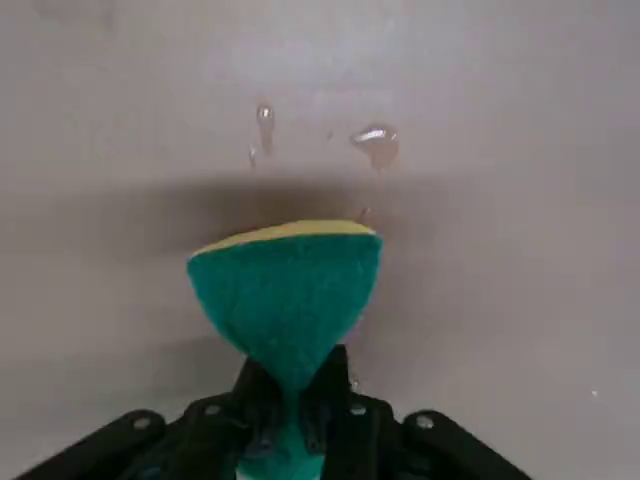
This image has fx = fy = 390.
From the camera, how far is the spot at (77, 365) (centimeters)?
19
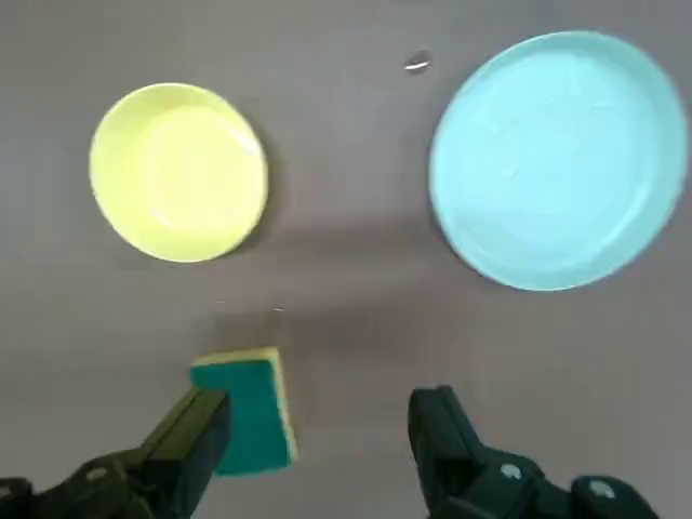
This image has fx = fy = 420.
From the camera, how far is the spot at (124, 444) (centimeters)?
38
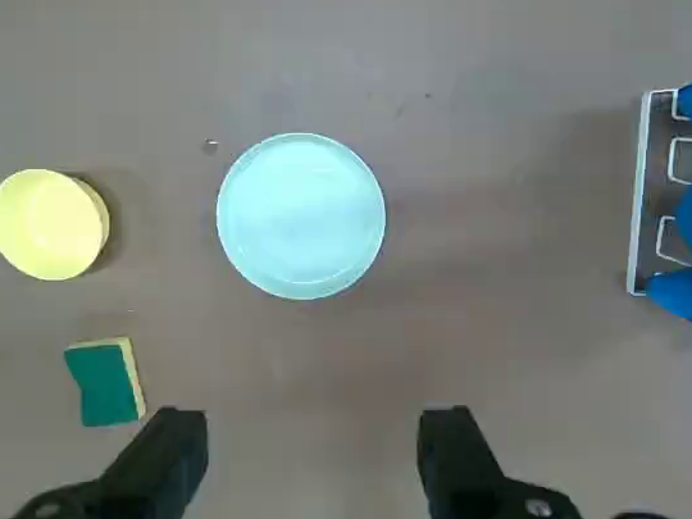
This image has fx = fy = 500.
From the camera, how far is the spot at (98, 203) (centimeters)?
54
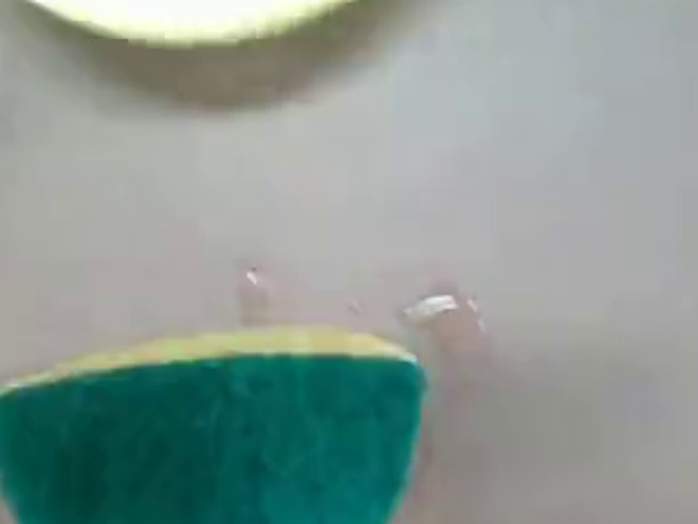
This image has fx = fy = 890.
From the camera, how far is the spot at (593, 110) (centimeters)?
21
